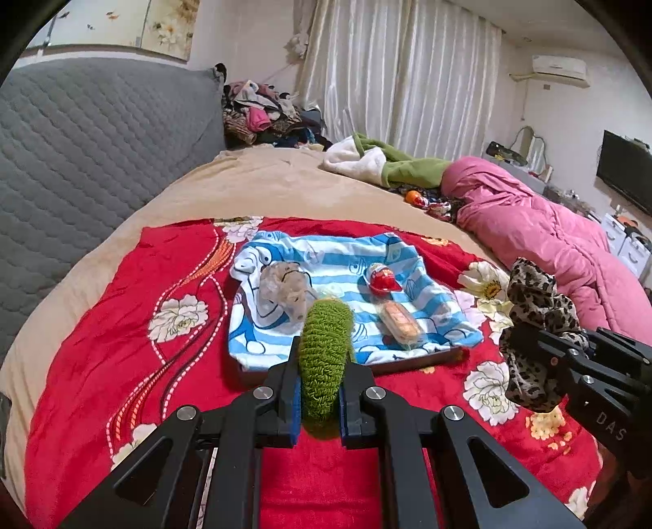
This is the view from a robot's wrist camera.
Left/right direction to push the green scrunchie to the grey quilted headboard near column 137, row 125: left.
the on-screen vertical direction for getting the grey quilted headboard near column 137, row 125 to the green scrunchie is down
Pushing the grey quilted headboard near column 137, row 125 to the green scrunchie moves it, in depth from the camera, closer
